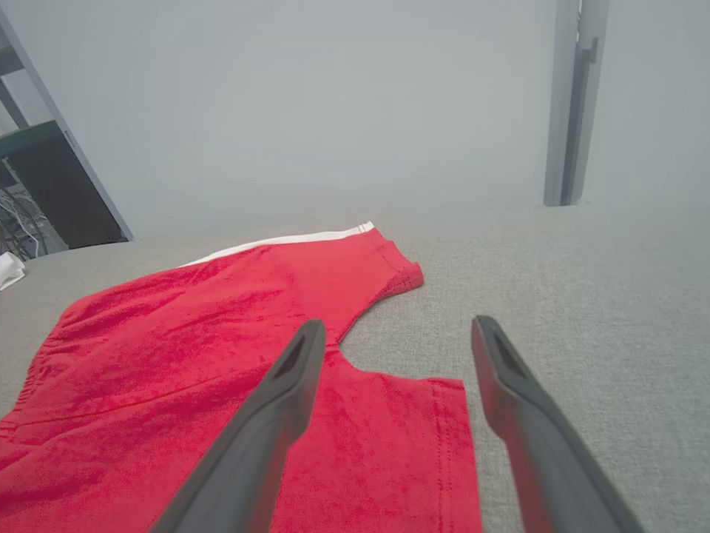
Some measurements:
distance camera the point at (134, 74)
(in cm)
Roughly 71.2 cm from the viewpoint.
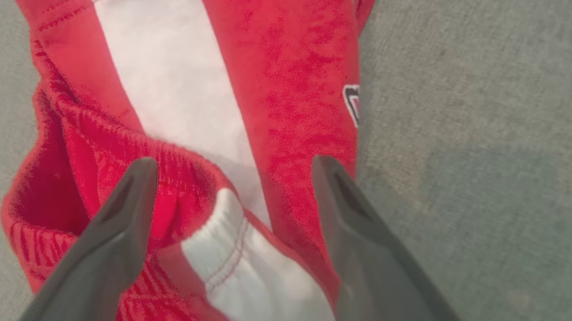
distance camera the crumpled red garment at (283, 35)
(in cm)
Roughly 12.4 cm from the viewpoint.
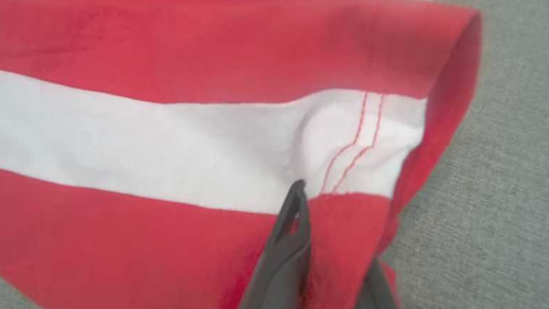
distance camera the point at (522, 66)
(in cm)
Roughly 12.4 cm from the viewpoint.
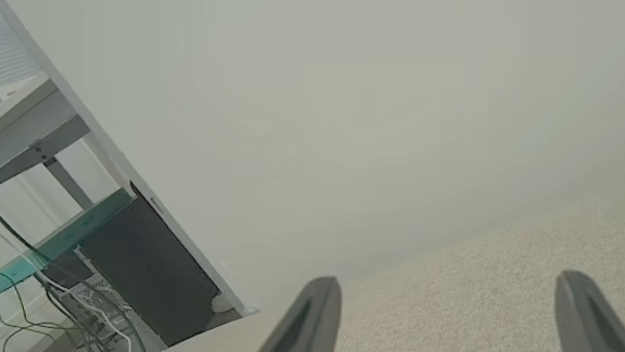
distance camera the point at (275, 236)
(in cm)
Roughly 92.8 cm from the viewpoint.
